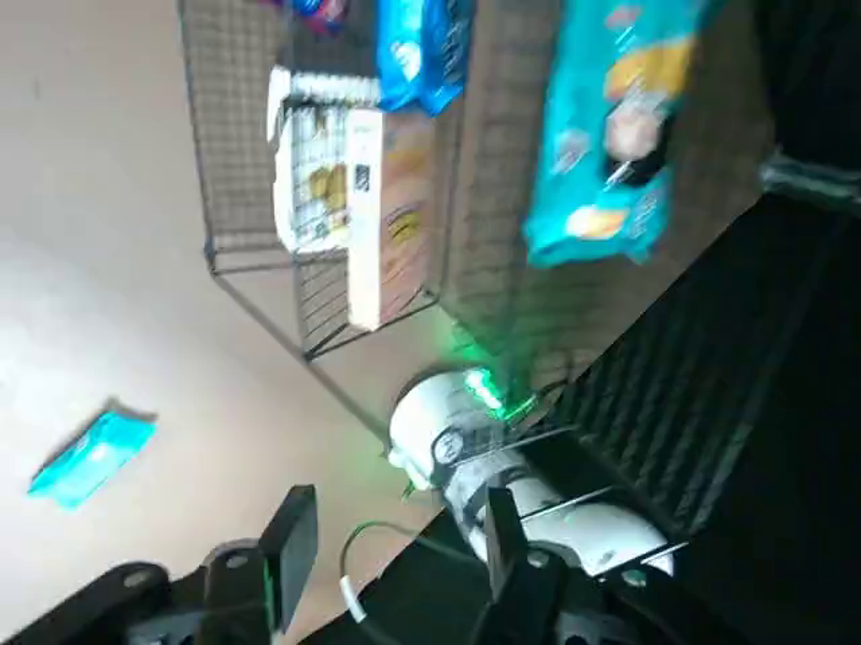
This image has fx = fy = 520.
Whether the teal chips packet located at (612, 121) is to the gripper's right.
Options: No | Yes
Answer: Yes
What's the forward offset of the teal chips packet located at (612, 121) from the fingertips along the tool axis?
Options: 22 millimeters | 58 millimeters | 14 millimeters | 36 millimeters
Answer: 36 millimeters
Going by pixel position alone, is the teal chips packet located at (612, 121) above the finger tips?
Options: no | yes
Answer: yes
